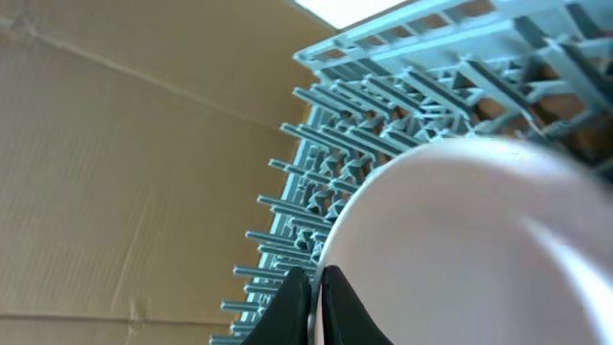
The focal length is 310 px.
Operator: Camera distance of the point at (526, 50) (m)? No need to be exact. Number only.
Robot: 0.24
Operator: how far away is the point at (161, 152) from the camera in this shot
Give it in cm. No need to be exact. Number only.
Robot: 50
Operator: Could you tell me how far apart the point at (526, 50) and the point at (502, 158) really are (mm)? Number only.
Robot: 192
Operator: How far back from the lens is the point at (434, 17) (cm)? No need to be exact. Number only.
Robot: 27
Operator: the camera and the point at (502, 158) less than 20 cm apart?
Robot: yes
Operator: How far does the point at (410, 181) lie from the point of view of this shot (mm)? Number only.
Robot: 122
